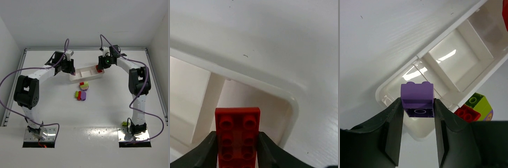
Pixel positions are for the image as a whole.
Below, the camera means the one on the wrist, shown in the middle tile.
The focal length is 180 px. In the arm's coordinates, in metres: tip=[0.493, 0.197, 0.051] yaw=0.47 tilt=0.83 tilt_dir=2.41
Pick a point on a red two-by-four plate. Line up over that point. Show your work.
Red two-by-four plate: pixel (237, 123)
Where the gripper would land: (237, 135)
Offset right in the picture: about 0.008 m
Offset up in the picture: about 0.013 m
Picture right, in the arm's axes = (cos(yaw), sin(yaw)) = (cos(0.47), sin(0.47)) = (0.892, 0.453)
Picture up, in the arm's axes = (-sin(yaw), cos(yaw)) = (-0.453, 0.892)
Move = offset right * picture right + offset up * picture up = 0.008 * (0.892, 0.453) + 0.013 * (-0.453, 0.892) = (0.001, 0.015) m
New position = tip + move = (0.493, 0.197) + (0.001, 0.015) = (0.494, 0.212) m
Distance to move = sqrt(0.001^2 + 0.015^2) = 0.015 m
Lined up before moving (within 0.02 m)? 0.015 < 0.02, so yes
